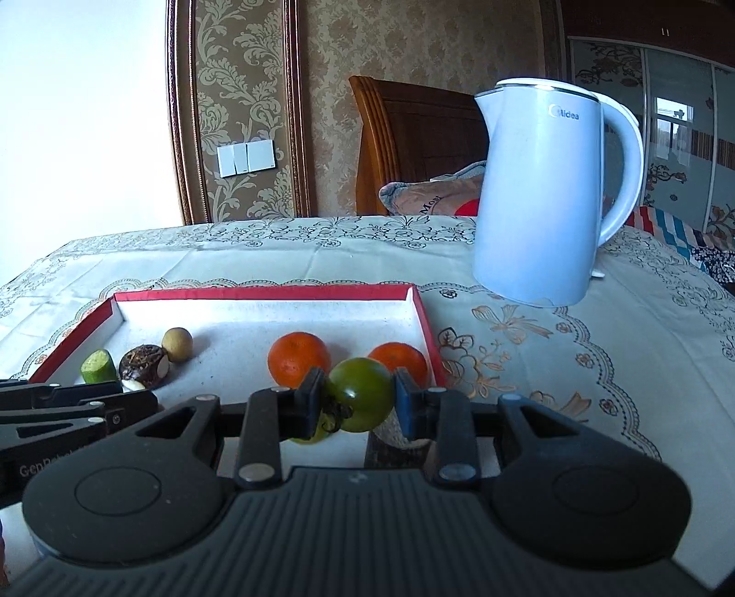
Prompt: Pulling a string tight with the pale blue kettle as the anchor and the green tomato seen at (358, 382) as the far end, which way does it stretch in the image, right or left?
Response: left

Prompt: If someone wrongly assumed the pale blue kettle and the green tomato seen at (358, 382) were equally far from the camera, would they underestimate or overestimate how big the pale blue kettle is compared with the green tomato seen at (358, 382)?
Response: underestimate

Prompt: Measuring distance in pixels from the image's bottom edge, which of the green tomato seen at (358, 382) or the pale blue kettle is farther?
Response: the pale blue kettle

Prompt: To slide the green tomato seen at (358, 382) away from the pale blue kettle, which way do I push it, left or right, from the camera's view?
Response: left

